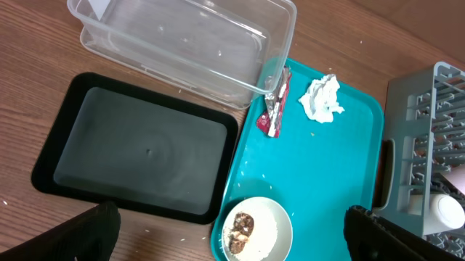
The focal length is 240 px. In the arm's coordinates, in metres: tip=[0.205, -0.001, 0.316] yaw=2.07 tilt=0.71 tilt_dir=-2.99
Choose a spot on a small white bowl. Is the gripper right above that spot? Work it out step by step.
Small white bowl: pixel (281, 249)
Going straight down, the gripper lands at: (178, 187)
Gap right in the image ≈ 0.172 m
Gap up in the image ≈ -0.101 m
Image right, in the arm's axes = (cos(yaw), sin(yaw)) = (cos(2.07), sin(2.07)) = (-0.479, 0.878)
Image up, in the arm's axes = (-sin(yaw), cos(yaw)) = (-0.878, -0.479)
Move = gap right × image right + gap up × image up = 0.172 × (-0.479, 0.878) + (-0.101) × (-0.878, -0.479) = (0.006, 0.199) m
Goal = tip + move = (0.205, -0.001) + (0.006, 0.199) = (0.211, 0.198) m
Length of the move = √(0.006² + 0.199²) = 0.199 m
Lined up (within 0.02 m)? 0.199 ≥ 0.02, so no
